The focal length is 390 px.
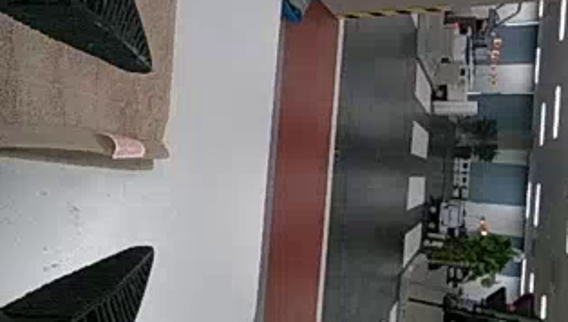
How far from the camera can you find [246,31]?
45.4 centimetres

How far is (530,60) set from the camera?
1171.3 cm

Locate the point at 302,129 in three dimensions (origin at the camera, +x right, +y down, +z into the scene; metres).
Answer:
(0.127, -0.208, 2.576)

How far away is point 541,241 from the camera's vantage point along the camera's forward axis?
31.212ft

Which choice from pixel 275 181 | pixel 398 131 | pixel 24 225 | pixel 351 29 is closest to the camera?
pixel 24 225

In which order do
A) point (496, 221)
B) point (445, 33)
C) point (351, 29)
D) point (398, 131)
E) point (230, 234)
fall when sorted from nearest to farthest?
point (230, 234) → point (351, 29) → point (398, 131) → point (445, 33) → point (496, 221)

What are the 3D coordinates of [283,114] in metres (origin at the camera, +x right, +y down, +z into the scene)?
(-0.003, -0.272, 2.321)

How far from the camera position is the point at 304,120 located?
2.59 metres

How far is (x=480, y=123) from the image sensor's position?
13.39 m

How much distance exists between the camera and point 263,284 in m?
2.20

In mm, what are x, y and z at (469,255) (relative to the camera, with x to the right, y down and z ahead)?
(3865, 1981, 7997)

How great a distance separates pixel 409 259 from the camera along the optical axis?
6.73m

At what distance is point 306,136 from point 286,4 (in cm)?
87.7

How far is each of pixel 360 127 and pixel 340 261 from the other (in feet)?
4.16

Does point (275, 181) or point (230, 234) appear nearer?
point (230, 234)

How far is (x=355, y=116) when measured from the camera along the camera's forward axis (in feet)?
11.74

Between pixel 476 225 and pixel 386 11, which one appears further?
pixel 476 225

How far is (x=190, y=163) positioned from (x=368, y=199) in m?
3.89

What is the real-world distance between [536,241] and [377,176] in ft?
27.58

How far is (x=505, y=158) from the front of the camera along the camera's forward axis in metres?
13.53

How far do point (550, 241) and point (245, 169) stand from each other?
33.607 feet

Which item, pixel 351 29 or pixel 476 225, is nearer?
pixel 351 29

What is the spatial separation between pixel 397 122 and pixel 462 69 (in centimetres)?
374.1
